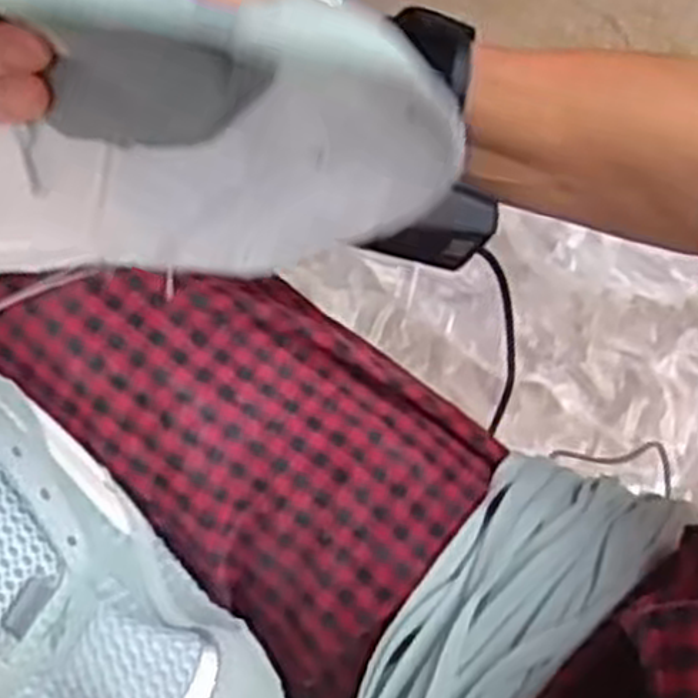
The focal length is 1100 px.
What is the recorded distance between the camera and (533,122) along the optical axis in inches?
15.59

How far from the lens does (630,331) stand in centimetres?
92.9

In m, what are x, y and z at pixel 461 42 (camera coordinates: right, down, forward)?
(0.041, -0.111, 0.384)

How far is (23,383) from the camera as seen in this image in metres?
0.400

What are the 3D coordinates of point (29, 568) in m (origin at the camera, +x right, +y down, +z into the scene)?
(-0.094, 0.063, 0.340)

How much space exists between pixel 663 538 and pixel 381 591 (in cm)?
10.3

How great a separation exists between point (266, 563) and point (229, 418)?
56 millimetres

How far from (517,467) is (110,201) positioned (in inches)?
7.26

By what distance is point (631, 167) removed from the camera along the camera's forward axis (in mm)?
406

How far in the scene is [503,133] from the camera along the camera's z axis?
39.9 cm

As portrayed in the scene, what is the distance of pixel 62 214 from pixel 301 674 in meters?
0.188

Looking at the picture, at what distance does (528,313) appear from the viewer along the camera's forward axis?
924 millimetres

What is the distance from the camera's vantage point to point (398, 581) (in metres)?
0.403

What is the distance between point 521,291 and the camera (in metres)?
0.929

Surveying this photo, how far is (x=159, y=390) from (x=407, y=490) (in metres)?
0.097

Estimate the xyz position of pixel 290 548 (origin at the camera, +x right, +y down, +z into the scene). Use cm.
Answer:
(-2.0, 7.0, 40.7)

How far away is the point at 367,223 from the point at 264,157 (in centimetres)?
3.6

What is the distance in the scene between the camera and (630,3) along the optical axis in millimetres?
1220
